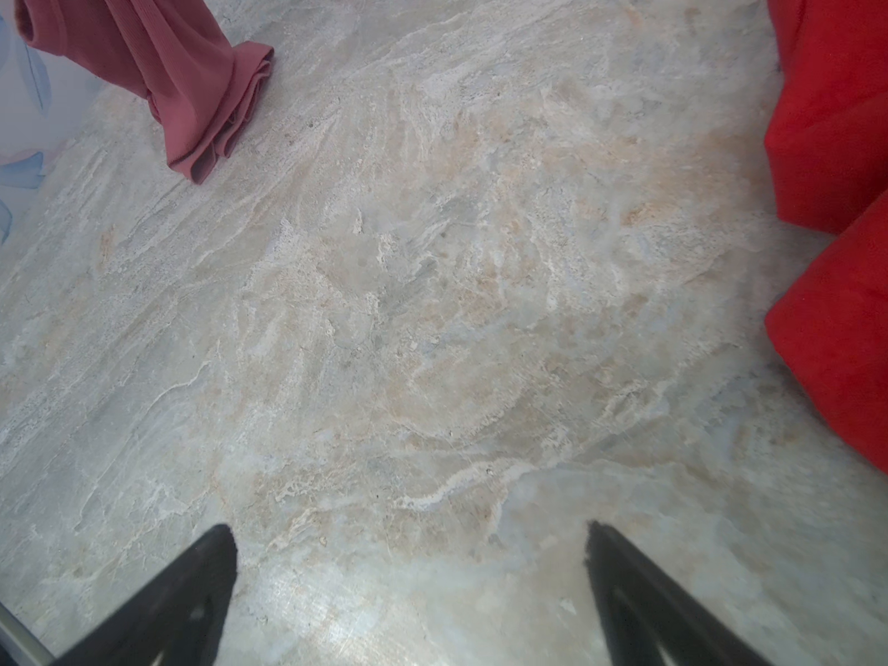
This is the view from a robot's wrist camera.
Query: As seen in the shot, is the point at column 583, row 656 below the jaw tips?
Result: Yes
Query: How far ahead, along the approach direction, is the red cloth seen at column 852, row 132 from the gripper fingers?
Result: 0.130 m
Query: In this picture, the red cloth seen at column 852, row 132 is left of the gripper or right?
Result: Right
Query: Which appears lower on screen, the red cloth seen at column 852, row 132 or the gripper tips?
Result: The gripper tips
